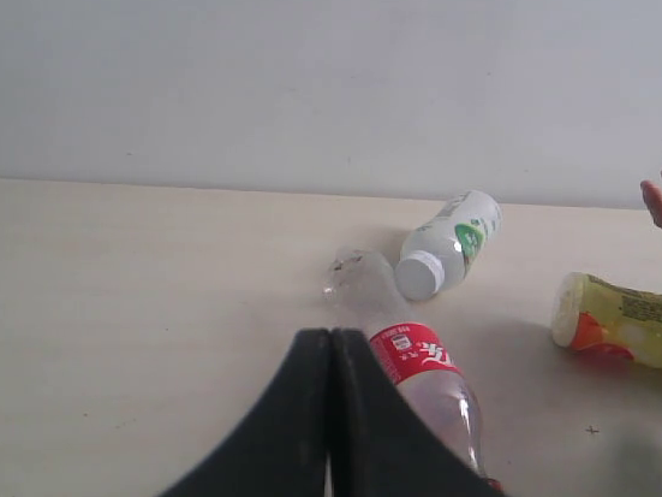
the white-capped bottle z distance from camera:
53.4 cm.
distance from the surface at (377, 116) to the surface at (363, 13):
12.0 cm.
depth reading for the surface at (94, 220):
59.3 cm.
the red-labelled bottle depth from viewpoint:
36.7 cm.
